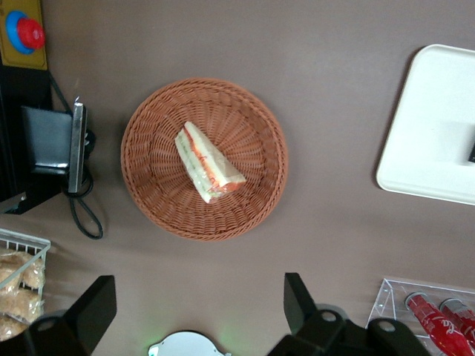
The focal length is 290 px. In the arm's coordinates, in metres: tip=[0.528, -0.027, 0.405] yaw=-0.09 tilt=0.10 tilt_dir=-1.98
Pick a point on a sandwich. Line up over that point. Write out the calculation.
Sandwich: pixel (208, 164)
Spot straight below the gripper: (238, 155)
Offset right in the picture ≈ -0.044 m
Offset up in the picture ≈ 0.001 m
Picture right, in the arm's axes = (cos(yaw), sin(yaw)) = (cos(-0.09), sin(-0.09)) = (0.996, -0.090)
Picture up, in the arm's axes = (-sin(yaw), cos(yaw)) = (0.090, 0.996)
Move = offset right × picture right + offset up × picture up = -0.044 × (0.996, -0.090) + 0.001 × (0.090, 0.996) = (-0.044, 0.005) m
Target = tip + move = (0.528, -0.027) + (-0.044, 0.005) = (0.484, -0.022) m
Distance to move = √((-0.044)² + 0.005²) = 0.044 m
Lined up to begin with (within 0.02 m)? 0.044 ≥ 0.02, so no
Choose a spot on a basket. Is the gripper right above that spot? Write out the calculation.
Basket: pixel (256, 111)
Spot straight below the gripper: (238, 155)
Offset right in the picture ≈ 0.031 m
Offset up in the picture ≈ 0.080 m
Picture right, in the arm's axes = (cos(yaw), sin(yaw)) = (cos(-0.09), sin(-0.09)) = (0.996, -0.090)
Picture up, in the arm's axes = (-sin(yaw), cos(yaw)) = (0.090, 0.996)
Move = offset right × picture right + offset up × picture up = 0.031 × (0.996, -0.090) + 0.080 × (0.090, 0.996) = (0.038, 0.077) m
Target = tip + move = (0.528, -0.027) + (0.038, 0.077) = (0.566, 0.050) m
Distance to move = √(0.038² + 0.077²) = 0.086 m
Lined up (within 0.02 m)? 0.086 ≥ 0.02, so no
